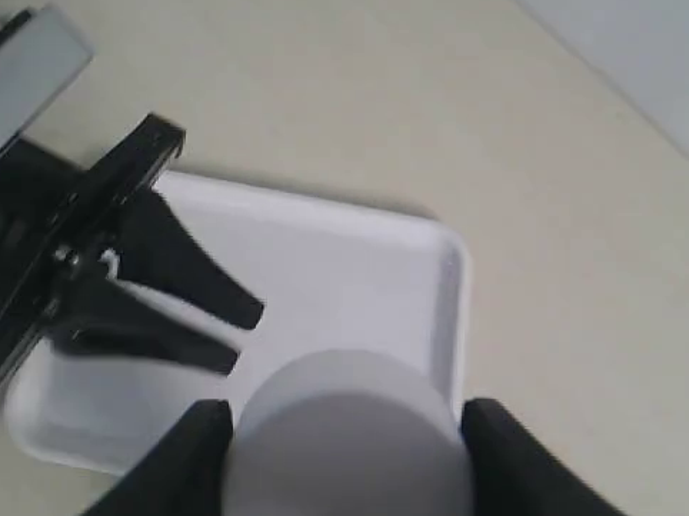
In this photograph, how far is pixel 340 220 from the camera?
18.57 inches

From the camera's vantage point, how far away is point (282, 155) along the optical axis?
0.495 meters

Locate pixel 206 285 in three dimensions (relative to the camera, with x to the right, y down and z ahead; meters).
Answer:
(-0.060, 0.012, 0.308)

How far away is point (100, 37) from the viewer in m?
0.525

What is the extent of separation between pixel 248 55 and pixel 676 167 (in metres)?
0.322

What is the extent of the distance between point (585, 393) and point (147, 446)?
26.6 centimetres

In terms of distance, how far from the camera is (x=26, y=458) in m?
0.406

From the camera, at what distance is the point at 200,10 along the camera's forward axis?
0.541 meters

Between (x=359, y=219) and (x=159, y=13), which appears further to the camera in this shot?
(x=159, y=13)

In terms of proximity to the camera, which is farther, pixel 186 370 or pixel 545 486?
pixel 186 370

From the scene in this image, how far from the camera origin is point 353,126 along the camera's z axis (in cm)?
50.9

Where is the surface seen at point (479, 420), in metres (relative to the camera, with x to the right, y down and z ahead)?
(0.021, 0.025, 0.108)

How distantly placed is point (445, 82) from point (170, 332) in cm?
32.0

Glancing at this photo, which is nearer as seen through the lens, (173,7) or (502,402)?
(502,402)

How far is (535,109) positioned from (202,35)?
0.836 feet

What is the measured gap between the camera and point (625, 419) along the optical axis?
0.434 m

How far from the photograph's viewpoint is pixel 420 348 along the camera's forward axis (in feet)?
1.450

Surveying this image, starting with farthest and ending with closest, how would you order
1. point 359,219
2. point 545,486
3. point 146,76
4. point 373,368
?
point 146,76 > point 359,219 > point 373,368 > point 545,486

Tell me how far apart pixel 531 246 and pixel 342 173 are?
138 millimetres

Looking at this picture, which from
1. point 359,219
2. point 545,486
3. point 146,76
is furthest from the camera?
point 146,76

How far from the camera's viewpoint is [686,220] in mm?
493

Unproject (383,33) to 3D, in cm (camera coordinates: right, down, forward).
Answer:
(3.0, -17.2, 54.3)

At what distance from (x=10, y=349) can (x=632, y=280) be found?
38.0cm
